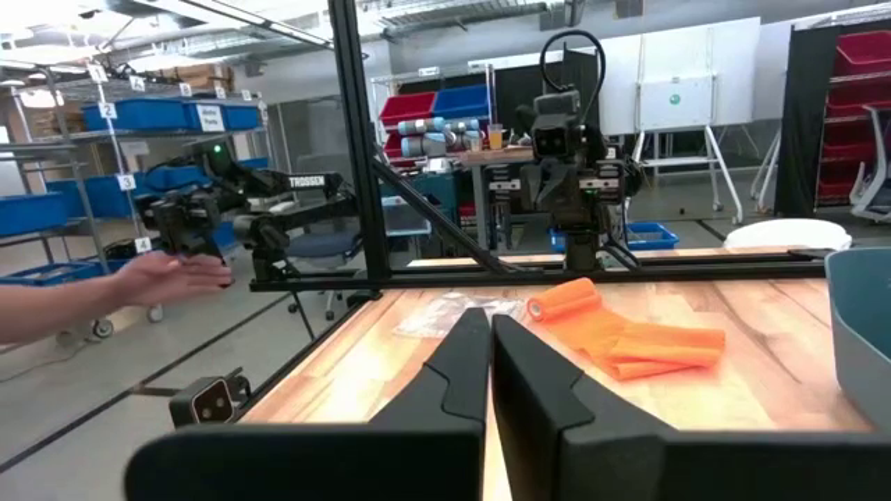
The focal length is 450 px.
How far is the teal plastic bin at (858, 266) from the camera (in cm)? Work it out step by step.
Physical size ≈ 13.7 cm
Edge pixels: (858, 248), (858, 407)
Size in the image = 407 - 248 = 159 px
Depth = focal length · physical size / size in the image = 450 · 13.7 / 159 = 38.8 cm
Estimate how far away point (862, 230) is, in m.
2.958
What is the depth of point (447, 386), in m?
0.068
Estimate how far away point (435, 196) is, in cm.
254.2
